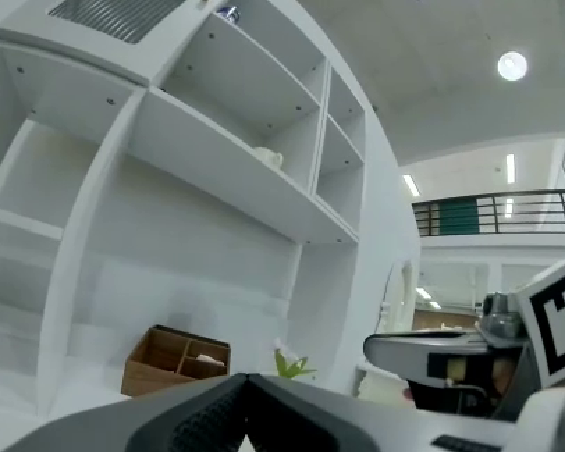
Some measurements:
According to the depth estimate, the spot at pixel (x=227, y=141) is 38.0 cm from the camera.
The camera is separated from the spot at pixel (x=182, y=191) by 57.1 cm.
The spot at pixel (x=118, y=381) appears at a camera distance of 25.3 cm.
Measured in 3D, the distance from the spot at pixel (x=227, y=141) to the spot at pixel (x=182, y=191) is 27.1 cm.
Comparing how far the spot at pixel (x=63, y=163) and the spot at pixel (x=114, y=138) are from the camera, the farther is the spot at pixel (x=63, y=163).
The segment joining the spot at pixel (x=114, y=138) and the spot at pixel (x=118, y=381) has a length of 43.4 cm.
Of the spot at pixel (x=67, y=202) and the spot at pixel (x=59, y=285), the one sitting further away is the spot at pixel (x=67, y=202).
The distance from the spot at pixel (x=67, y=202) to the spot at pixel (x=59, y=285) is 33.0 cm.
